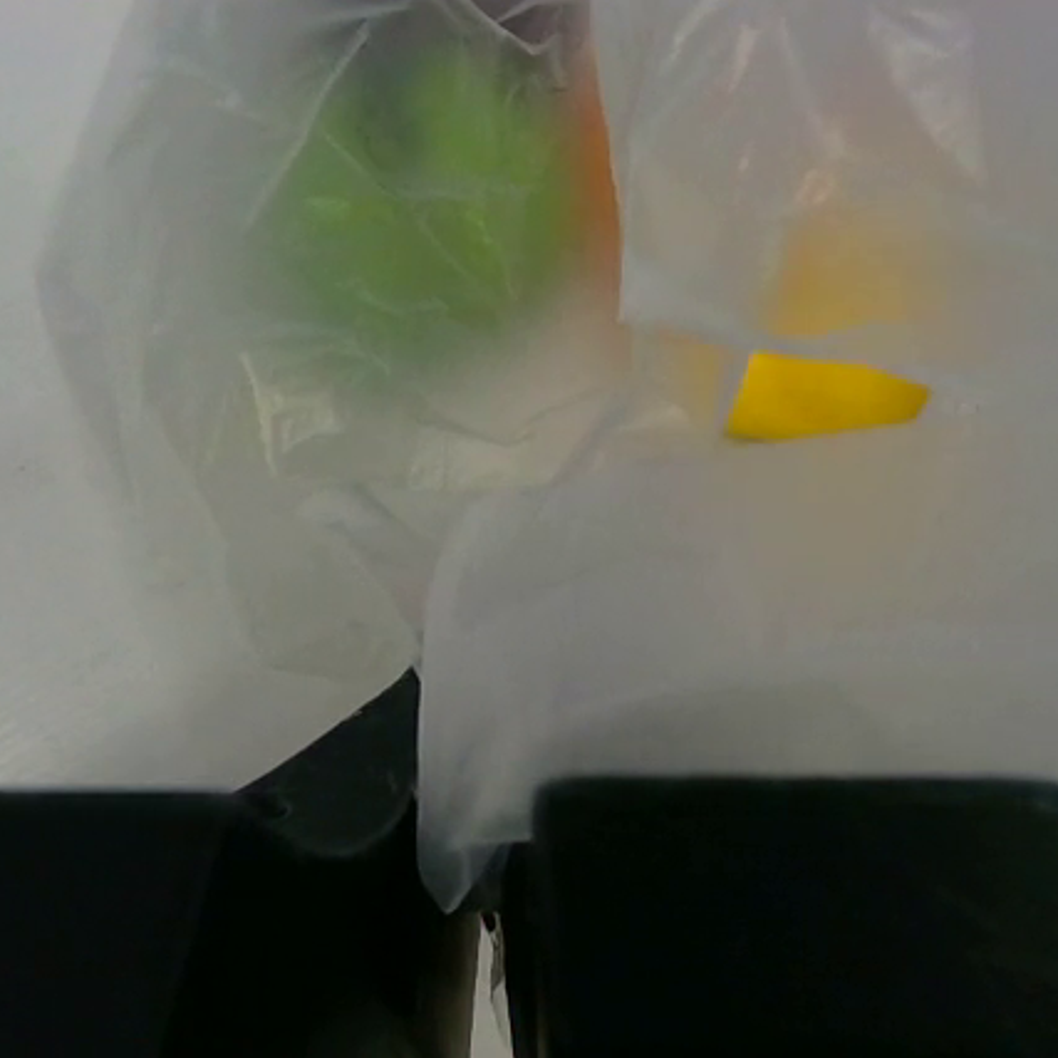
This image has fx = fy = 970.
Can I get the width of the green ball at (x=415, y=229)? Measure in cm. Reply in plain English.
Answer: Something like 9.5 cm.
Please tell me the depth of the green ball at (x=415, y=229) as seen from the camera. Measure in cm. Reply in plain English.
Answer: It's roughly 28.4 cm from the lens.
